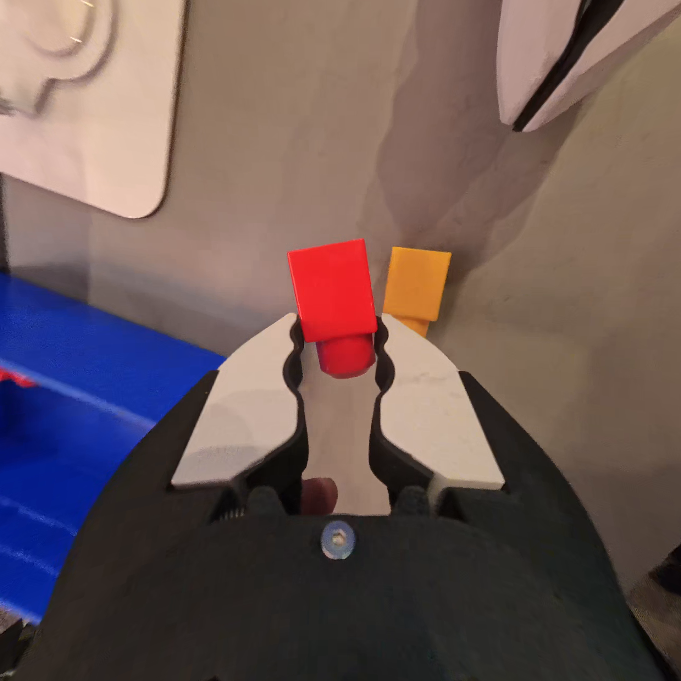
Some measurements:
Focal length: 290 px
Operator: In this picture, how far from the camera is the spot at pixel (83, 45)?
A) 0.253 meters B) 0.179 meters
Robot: B)
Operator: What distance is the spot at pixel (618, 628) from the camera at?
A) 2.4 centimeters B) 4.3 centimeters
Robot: B)
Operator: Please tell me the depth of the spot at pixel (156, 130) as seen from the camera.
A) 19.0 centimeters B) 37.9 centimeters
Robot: A)
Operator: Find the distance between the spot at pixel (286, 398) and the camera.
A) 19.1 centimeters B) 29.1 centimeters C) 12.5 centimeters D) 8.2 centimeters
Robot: D)
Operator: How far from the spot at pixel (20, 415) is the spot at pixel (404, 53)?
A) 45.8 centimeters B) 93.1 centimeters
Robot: A)
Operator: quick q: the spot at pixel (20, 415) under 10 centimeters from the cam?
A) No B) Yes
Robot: A)
